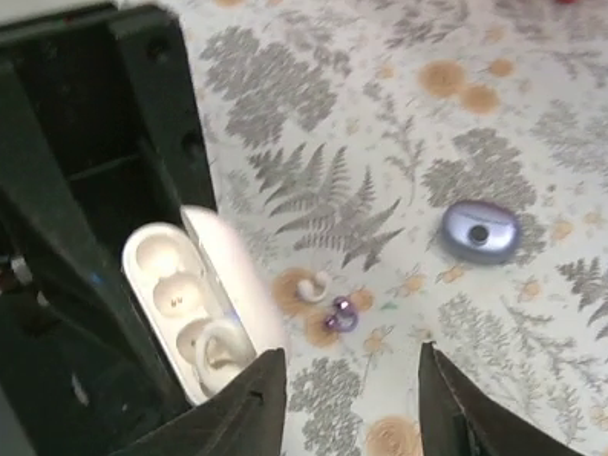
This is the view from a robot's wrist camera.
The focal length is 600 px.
Question: Can you see whether the surface at (x=441, y=374) or the surface at (x=434, y=319) is farther from the camera?
Answer: Looks like the surface at (x=434, y=319).

Question: Is the surface at (x=316, y=221) nearer than 93 centimeters to the camera or not?
Answer: yes

Question: Depth of the surface at (x=402, y=86) from the viewer?
Answer: 56.1 centimeters from the camera.

Question: What's the camera depth reading for the surface at (x=391, y=211)?
Answer: About 51.3 centimeters.

Question: If I drew a straight line from the surface at (x=402, y=86) to the surface at (x=316, y=221), how long would it be?
Answer: The distance is about 15.2 centimeters.

Question: From where this photo was taken, how far away is the surface at (x=98, y=415)?
Answer: Roughly 49.3 centimeters.

